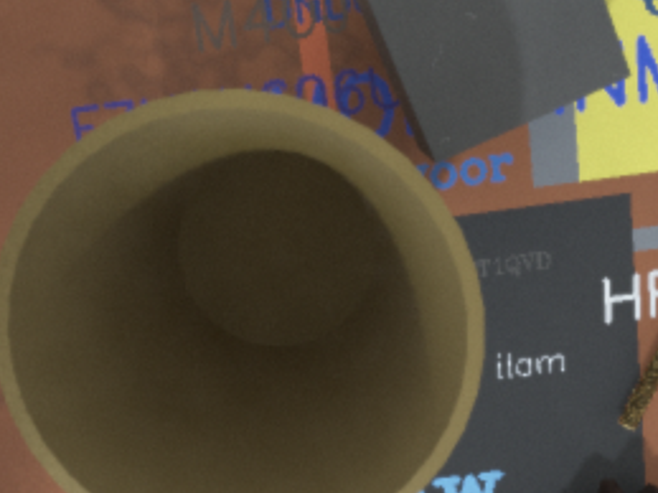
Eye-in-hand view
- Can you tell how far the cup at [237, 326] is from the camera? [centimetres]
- 25 cm
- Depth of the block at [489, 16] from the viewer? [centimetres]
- 20 cm
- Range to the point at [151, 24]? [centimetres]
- 24 cm
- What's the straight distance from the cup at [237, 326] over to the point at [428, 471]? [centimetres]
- 10 cm
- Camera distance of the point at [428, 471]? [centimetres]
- 16 cm
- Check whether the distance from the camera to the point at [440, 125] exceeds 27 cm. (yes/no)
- no
